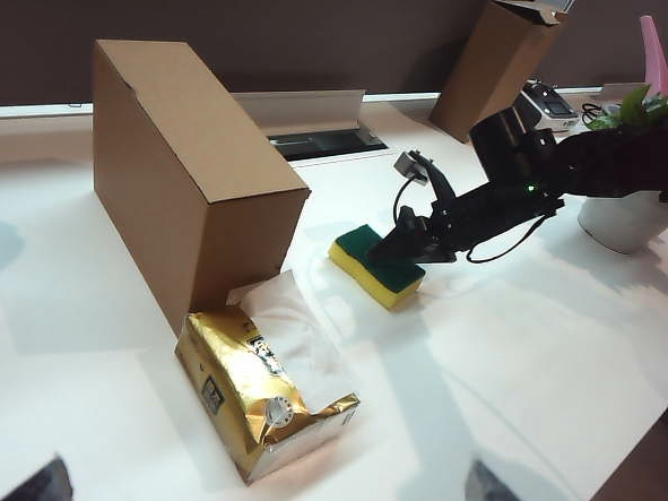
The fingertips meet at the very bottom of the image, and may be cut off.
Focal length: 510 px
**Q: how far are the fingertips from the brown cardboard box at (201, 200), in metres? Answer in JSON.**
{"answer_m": 0.295}

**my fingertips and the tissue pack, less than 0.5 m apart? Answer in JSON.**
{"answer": true}

